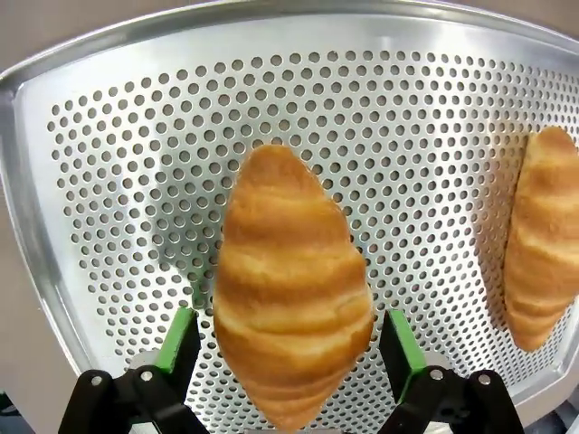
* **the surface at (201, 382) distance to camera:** 17.1 centimetres
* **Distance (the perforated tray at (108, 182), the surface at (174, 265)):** 5.0 centimetres
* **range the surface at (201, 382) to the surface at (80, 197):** 12.1 centimetres
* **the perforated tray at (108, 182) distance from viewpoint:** 13.2 centimetres
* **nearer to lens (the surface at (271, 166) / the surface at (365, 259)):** the surface at (271, 166)
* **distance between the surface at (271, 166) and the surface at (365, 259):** 7.4 centimetres
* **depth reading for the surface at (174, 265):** 14.8 centimetres
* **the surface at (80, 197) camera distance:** 13.3 centimetres
